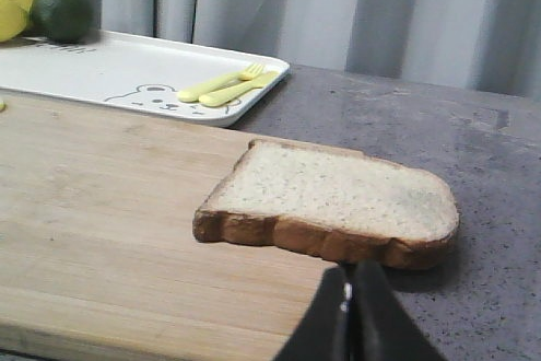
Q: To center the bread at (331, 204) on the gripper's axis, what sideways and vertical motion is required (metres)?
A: It's 0.013m left and 0.059m down in the gripper's frame.
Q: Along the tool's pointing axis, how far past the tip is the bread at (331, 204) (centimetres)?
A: About 17.6cm, forward only.
